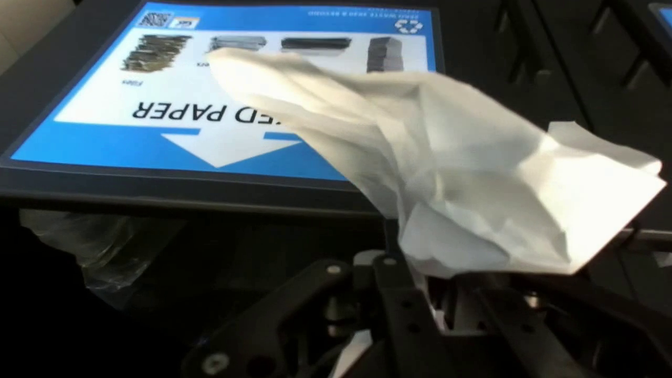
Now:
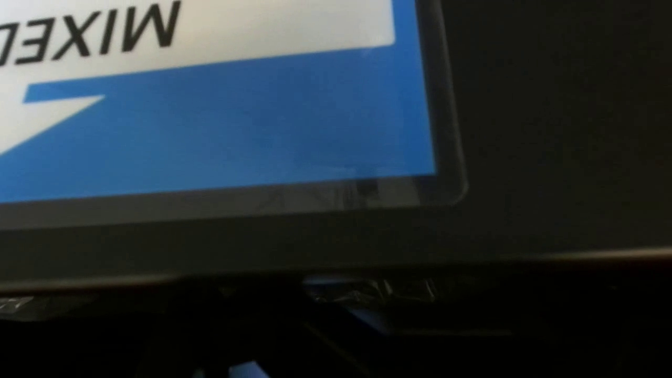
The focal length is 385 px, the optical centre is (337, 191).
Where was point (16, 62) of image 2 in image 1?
[258, 121]
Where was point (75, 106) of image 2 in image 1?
[288, 143]
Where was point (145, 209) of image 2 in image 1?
[321, 185]
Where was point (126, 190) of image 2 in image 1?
[312, 177]
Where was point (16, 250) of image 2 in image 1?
[261, 193]
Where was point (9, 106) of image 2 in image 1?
[256, 138]
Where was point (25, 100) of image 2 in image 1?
[263, 137]
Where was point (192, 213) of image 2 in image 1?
[342, 189]
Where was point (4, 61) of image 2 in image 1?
[252, 120]
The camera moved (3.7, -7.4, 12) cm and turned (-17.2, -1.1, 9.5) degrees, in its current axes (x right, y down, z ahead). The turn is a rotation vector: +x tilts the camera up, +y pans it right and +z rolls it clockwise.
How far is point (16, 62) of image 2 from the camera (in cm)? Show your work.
In image 1: (258, 121)
Lens distortion: small
With the camera's turn undone = (258, 121) rotated by (17.2, 1.1, -9.5) degrees = (236, 7)
Parallax in x = 236 - 16 = 220 px
Pixels from centre = 236 - 337 = -101 px
Depth = (focal length * move right - pixels from centre * move ahead) / parallax = (385 * 3.7 - (-101) * 12) / 220 = (1424.5 - (-1212)) / 220 = 2636.5 / 220 = 12.0 cm
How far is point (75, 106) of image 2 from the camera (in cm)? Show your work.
In image 1: (288, 143)
Lens distortion: small
With the camera's turn undone = (288, 143) rotated by (17.2, 1.1, -9.5) degrees = (274, 27)
Parallax in x = 274 - 75 = 199 px
Pixels from centre = 274 - 337 = -63 px
Depth = (focal length * move right - pixels from centre * move ahead) / parallax = (385 * 3.7 - (-63) * 12) / 199 = (1424.5 - (-756)) / 199 = 2180.5 / 199 = 11.0 cm
